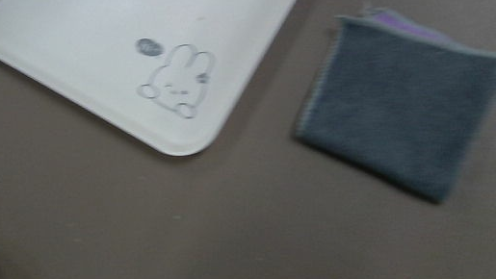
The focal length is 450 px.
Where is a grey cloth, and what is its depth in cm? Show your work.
Position in the image: (401, 98)
Opposite edges: (371, 170), (424, 36)
Size in pixels = sqrt((424 - 371)**2 + (170 - 36)**2) = 144 px
Real size ~ 12.1 cm
Distance = focal length * real size / size in pixels = 450 * 12.1 / 144 = 37.8 cm
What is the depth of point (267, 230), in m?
0.35
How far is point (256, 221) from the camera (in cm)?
35.5
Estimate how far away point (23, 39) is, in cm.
46.2
